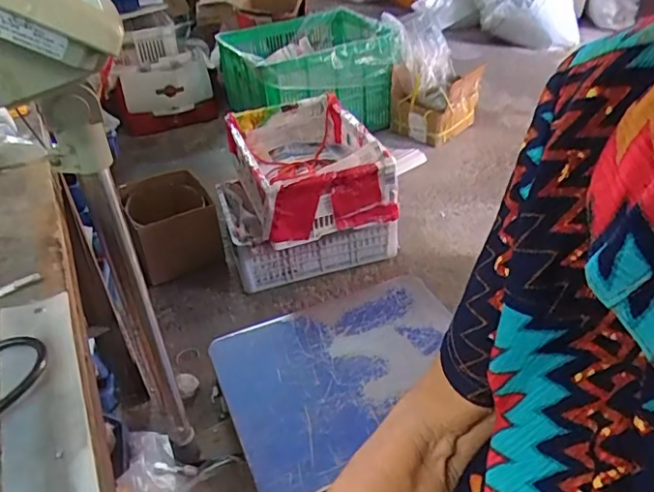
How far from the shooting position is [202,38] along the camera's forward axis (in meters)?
2.34

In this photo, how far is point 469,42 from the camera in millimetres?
2617

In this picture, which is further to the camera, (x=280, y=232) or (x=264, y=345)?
(x=280, y=232)

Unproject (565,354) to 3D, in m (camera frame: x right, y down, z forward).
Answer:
(0.113, 0.051, 0.258)

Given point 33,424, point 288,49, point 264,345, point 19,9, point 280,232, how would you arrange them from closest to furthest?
1. point 33,424
2. point 19,9
3. point 264,345
4. point 280,232
5. point 288,49

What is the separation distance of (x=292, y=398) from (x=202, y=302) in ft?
1.76

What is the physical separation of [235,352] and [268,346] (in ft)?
0.23

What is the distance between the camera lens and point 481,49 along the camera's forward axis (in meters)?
2.59

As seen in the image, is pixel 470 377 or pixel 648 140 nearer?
pixel 648 140

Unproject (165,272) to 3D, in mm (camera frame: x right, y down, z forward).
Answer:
(-477, 79, 1615)

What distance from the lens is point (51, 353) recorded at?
414mm

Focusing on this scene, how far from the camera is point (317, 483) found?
0.89 m

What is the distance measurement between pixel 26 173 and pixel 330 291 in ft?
2.91

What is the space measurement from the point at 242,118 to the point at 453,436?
4.372 ft

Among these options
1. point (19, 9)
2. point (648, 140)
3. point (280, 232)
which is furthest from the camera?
point (280, 232)

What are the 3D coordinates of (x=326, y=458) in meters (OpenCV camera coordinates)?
(-0.001, 0.365, 0.939)

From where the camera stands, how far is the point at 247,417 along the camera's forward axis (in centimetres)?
101.6

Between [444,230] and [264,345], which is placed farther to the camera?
[444,230]

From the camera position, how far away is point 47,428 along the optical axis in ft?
1.20

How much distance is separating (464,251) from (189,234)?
0.80 metres

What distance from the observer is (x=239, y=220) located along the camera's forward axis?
4.781ft

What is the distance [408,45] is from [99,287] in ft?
4.36

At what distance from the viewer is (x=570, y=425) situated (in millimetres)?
252
